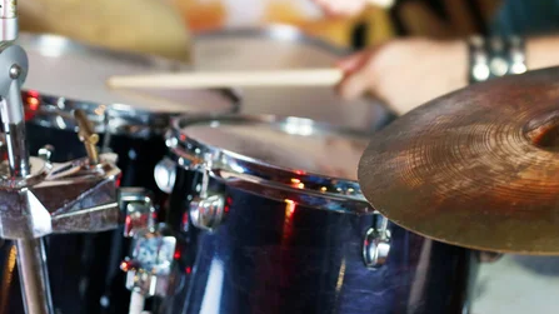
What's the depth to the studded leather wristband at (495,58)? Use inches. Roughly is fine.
72 in
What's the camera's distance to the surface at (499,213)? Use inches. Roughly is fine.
50 in
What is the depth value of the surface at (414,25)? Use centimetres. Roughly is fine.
260 cm
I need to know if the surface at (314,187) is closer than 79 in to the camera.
Yes
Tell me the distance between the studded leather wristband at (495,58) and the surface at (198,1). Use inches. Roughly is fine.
30 in
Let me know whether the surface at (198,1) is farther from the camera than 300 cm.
No
